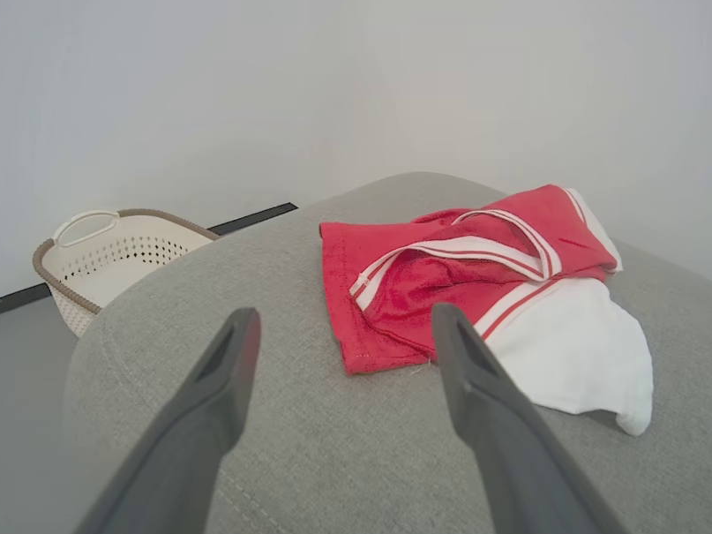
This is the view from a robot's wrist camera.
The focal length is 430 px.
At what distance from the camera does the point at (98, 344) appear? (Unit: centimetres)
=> 31.6
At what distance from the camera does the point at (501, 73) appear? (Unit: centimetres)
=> 66.4
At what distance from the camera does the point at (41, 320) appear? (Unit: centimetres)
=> 71.7
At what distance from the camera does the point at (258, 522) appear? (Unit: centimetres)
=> 22.8
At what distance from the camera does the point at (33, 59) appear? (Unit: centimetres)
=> 56.2
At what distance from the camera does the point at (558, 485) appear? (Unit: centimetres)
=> 6.2
